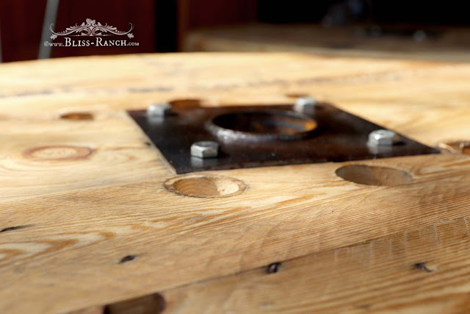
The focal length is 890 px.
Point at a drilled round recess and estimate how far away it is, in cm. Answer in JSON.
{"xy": [262, 125], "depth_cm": 61.7}
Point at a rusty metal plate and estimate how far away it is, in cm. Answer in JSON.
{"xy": [267, 136], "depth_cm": 53.7}
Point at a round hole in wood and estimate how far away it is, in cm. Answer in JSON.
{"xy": [205, 186], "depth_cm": 47.7}
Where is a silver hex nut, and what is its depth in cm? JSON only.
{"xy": [382, 138], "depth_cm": 53.8}
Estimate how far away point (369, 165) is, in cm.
50.4
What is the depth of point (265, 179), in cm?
47.7
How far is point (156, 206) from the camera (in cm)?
44.0
